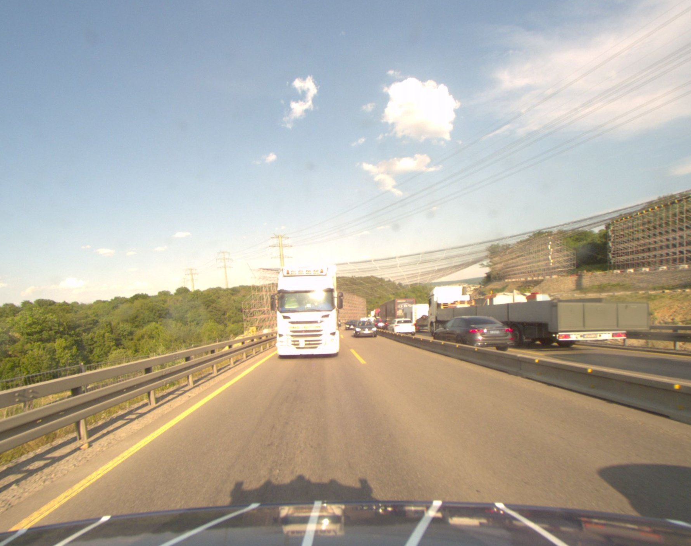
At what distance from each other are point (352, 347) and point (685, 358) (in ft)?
42.9

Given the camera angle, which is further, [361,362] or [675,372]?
[361,362]

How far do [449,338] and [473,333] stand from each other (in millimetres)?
4264

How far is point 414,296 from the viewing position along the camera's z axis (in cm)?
4559

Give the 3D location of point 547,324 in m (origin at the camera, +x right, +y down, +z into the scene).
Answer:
(7.46, 1.97, 13.67)

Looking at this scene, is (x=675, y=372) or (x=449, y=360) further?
(x=449, y=360)

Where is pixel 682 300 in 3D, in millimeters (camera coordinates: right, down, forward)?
(65238, 5713, 74268)

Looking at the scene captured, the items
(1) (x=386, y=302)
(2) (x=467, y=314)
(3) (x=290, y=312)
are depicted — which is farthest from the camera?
(1) (x=386, y=302)

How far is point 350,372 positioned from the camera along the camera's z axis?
10485 millimetres

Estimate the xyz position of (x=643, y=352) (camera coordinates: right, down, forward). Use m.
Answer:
(10.52, 2.88, 13.15)

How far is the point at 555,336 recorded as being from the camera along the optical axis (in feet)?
52.1

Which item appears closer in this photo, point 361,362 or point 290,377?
point 290,377

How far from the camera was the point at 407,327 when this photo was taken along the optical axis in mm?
28029

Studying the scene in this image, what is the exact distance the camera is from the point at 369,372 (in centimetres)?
1028

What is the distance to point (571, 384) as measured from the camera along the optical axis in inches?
268

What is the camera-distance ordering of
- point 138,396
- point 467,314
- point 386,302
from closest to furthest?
point 138,396, point 467,314, point 386,302

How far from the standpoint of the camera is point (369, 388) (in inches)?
314

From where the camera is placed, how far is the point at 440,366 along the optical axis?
11.2m

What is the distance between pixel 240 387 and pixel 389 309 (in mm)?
42826

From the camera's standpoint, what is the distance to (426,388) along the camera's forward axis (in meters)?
7.81

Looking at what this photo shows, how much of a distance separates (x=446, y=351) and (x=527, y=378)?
5.41 metres

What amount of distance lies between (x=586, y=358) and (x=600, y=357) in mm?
571

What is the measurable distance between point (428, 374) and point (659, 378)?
5121mm
